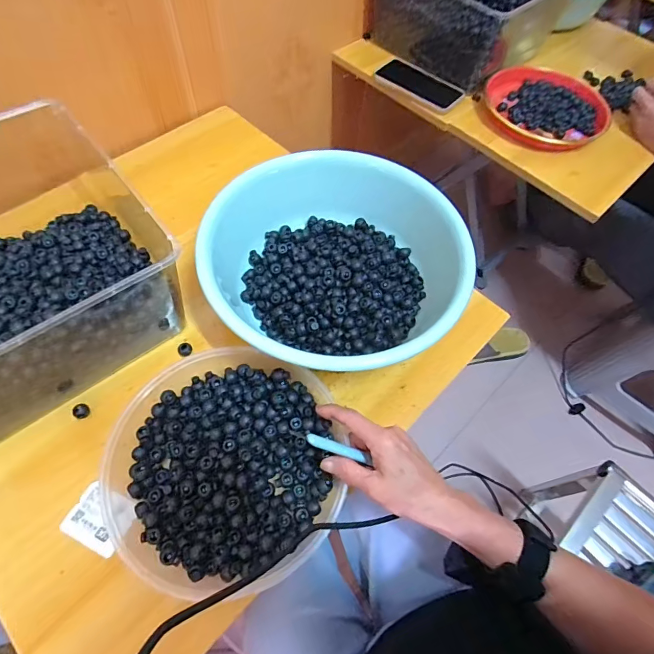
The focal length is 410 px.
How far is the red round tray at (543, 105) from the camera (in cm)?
73.5
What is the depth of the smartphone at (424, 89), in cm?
75.2
